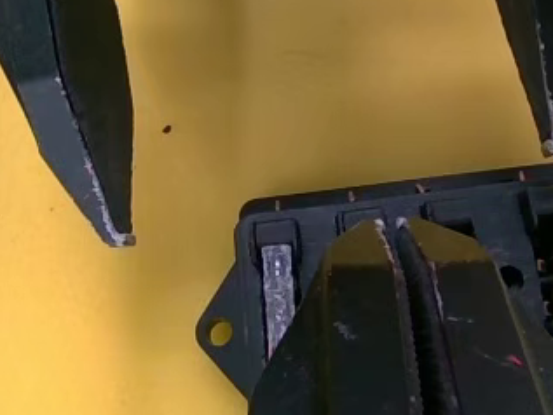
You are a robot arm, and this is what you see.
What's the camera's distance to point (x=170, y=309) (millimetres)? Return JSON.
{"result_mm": 142}
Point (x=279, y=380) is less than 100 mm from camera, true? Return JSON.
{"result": true}
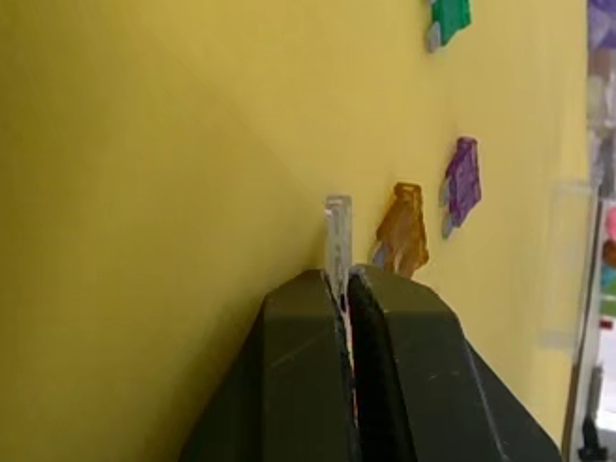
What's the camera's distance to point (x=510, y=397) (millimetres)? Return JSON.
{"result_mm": 77}
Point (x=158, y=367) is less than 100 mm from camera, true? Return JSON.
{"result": true}
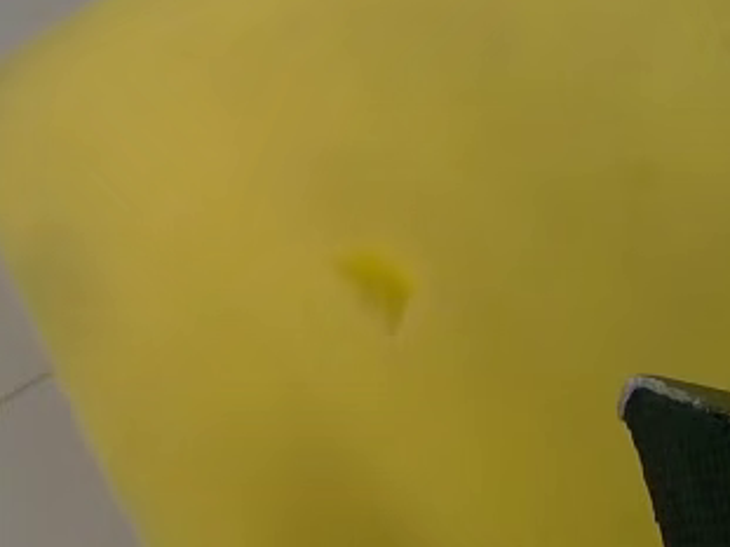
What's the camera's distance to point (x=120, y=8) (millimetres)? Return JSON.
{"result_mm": 302}
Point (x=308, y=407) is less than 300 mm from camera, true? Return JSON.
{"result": true}
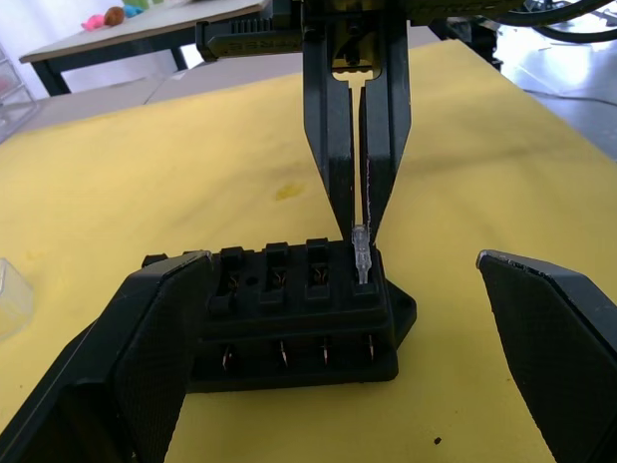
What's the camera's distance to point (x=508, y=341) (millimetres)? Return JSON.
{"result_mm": 88}
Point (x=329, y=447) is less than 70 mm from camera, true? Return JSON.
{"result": false}
